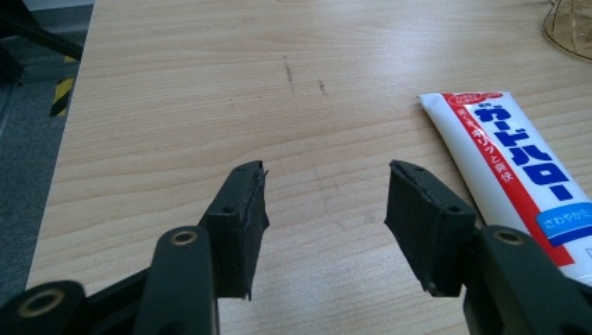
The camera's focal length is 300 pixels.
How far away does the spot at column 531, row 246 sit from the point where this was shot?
6.4 centimeters
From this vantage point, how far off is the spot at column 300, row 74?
22.1 centimeters
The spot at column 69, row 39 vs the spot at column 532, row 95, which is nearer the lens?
the spot at column 532, row 95
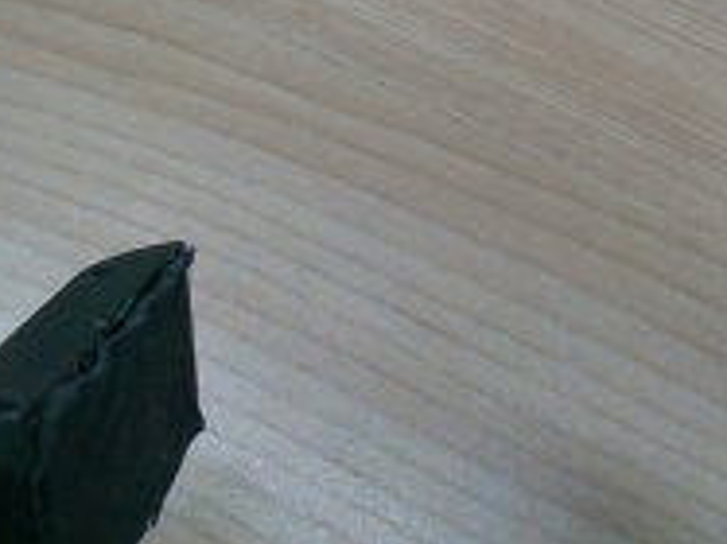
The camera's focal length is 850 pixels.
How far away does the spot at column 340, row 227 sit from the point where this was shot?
15.1 centimeters
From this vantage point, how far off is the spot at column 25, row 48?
16.7 centimeters
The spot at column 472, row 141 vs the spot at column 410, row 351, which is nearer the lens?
the spot at column 410, row 351
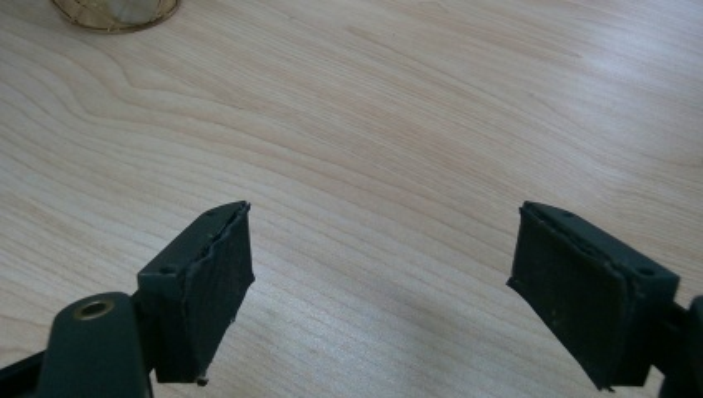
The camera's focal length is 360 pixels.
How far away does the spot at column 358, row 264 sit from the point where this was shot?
14.3 centimeters
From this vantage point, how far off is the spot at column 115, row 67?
18.9 centimeters
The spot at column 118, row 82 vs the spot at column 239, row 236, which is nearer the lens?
the spot at column 239, row 236
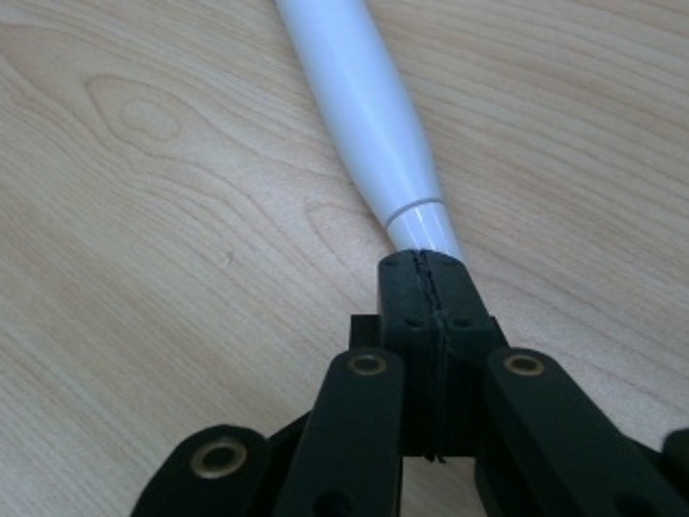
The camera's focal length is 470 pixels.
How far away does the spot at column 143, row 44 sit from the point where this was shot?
17.2 centimeters
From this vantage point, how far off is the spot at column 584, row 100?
13.4 centimeters
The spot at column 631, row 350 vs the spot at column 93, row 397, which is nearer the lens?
the spot at column 631, row 350
